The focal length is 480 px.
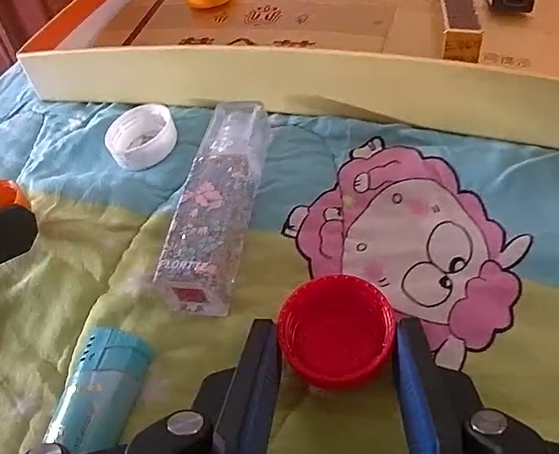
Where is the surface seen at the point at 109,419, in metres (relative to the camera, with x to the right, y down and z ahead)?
(-0.050, 0.055, 0.122)

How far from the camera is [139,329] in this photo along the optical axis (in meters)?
0.15

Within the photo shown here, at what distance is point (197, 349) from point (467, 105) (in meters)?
0.13

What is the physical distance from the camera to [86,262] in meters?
0.17

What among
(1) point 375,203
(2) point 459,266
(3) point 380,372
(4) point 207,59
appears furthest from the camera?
(4) point 207,59

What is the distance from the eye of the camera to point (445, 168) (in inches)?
6.38

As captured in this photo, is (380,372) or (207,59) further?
(207,59)

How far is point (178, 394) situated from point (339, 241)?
0.07 m

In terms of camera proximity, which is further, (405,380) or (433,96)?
(433,96)

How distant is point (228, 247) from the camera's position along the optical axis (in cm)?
14.5

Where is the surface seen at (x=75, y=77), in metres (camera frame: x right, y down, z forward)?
(-0.106, -0.074, 0.217)

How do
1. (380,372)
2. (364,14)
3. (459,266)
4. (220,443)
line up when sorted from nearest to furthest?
(220,443)
(380,372)
(459,266)
(364,14)

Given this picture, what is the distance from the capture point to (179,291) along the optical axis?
139 millimetres

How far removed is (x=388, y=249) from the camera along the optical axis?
0.486ft

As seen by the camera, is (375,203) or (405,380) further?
(375,203)

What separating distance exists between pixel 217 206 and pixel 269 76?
0.06 metres

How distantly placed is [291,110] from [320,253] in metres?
0.07

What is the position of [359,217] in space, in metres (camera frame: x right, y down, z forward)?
(0.027, -0.003, 0.158)

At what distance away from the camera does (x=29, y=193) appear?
19.5cm

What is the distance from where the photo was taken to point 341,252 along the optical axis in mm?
151

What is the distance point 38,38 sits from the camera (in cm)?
23.0

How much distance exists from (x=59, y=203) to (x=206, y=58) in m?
0.09

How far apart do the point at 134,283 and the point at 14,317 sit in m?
0.05
